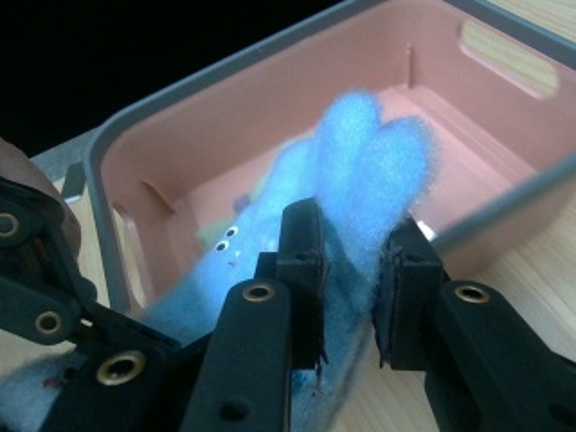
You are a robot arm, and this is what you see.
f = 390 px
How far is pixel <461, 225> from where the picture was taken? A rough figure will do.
159 millimeters
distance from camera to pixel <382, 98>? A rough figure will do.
336 millimeters
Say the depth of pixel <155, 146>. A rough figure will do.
283 millimeters
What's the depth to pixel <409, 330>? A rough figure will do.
77 millimeters
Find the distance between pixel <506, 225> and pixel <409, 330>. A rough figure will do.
155 millimeters
